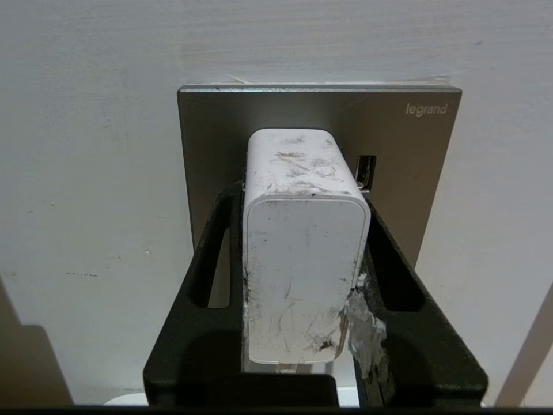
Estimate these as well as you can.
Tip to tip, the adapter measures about 7.2 cm.
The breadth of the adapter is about 3.0 cm.
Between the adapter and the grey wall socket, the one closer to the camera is the adapter.
